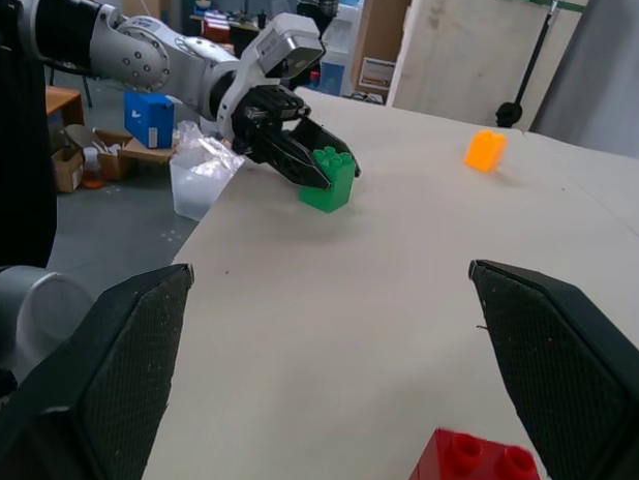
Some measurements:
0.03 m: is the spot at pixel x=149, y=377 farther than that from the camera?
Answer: Yes.
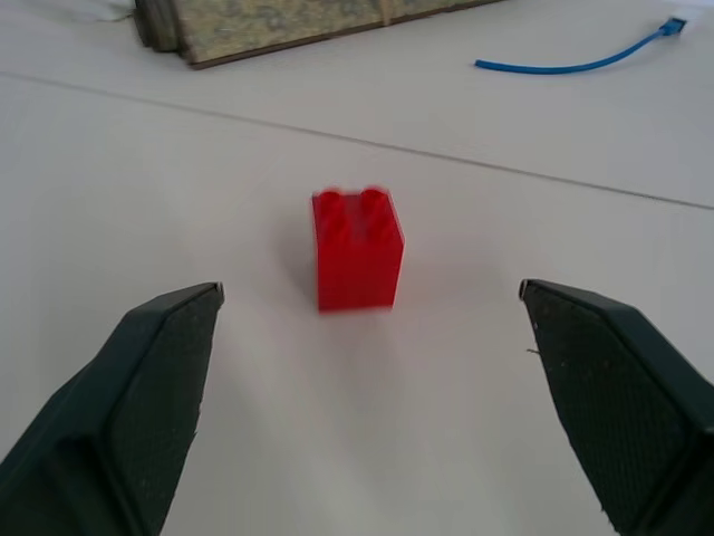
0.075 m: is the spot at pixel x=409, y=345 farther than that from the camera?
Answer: Yes.
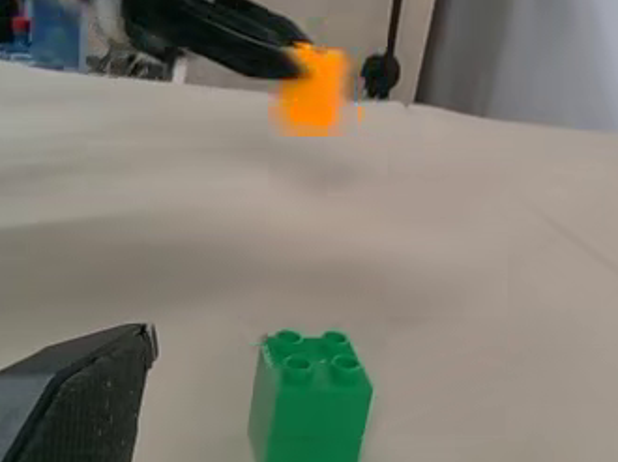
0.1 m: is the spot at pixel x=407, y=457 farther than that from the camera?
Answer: Yes.
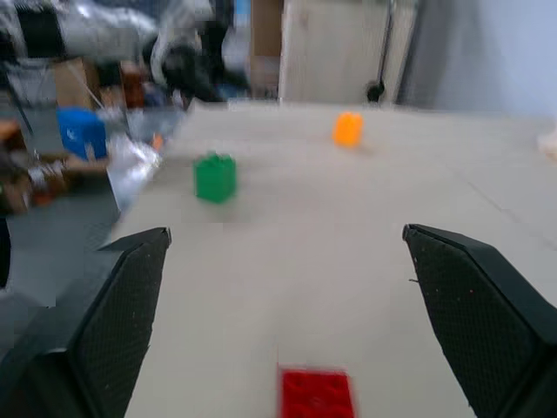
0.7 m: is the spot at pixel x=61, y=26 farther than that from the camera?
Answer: No.
